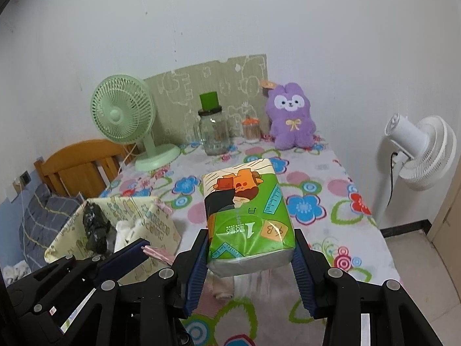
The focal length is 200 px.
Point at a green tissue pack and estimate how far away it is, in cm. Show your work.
Pixel: (247, 214)
Opposite edges: (208, 229), (287, 208)
Apparent size = √((287 − 208)² + (229 − 208)²) = 82 px
True size ≈ 4.7 cm
Depth = focal length × true size ÷ apparent size = 200 × 4.7 ÷ 82 = 11.5 cm
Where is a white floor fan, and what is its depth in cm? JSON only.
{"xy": [418, 152], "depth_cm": 49.8}
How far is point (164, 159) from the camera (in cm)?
61.5
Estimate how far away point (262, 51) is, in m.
0.55
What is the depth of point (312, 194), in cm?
39.5
